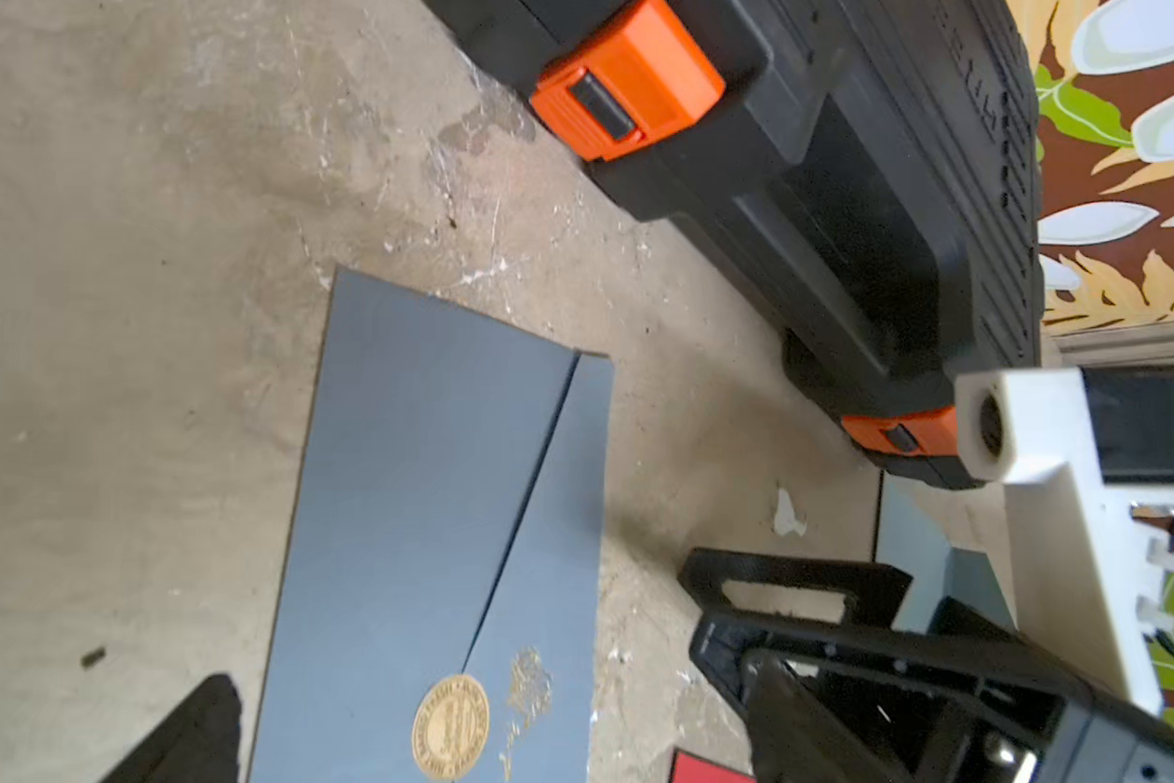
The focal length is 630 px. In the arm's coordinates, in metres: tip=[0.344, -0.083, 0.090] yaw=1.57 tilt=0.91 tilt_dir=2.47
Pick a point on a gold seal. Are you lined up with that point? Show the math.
Gold seal: pixel (450, 728)
Going straight down, the gripper lands at: (308, 625)
Gap right in the image ~ 0.043 m
Gap up in the image ~ -0.031 m
Image right, in the arm's axes = (cos(yaw), sin(yaw)) = (cos(1.57), sin(1.57)) = (0.001, 1.000)
Image up, in the arm's axes = (-sin(yaw), cos(yaw)) = (-1.000, 0.001)
Move = gap right * image right + gap up * image up = 0.043 * (0.001, 1.000) + (-0.031) * (-1.000, 0.001) = (0.031, 0.043) m
New position = tip + move = (0.344, -0.083) + (0.031, 0.043) = (0.375, -0.040) m
Distance to move = sqrt(0.031**2 + 0.043**2) = 0.053 m
Lined up (within 0.02 m)? 0.053 >= 0.02, so no
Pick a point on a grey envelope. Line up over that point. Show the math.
Grey envelope: pixel (439, 530)
Going straight down, the gripper lands at: (308, 625)
Gap right in the image ~ 0.037 m
Gap up in the image ~ 0.020 m
Image right, in the arm's axes = (cos(yaw), sin(yaw)) = (cos(1.57), sin(1.57)) = (0.001, 1.000)
Image up, in the arm's axes = (-sin(yaw), cos(yaw)) = (-1.000, 0.001)
Move = gap right * image right + gap up * image up = 0.037 * (0.001, 1.000) + 0.020 * (-1.000, 0.001) = (-0.020, 0.037) m
New position = tip + move = (0.344, -0.083) + (-0.020, 0.037) = (0.324, -0.046) m
Distance to move = sqrt((-0.020)**2 + 0.037**2) = 0.042 m
Lined up before the move (within 0.02 m)? 0.042 >= 0.02, so no
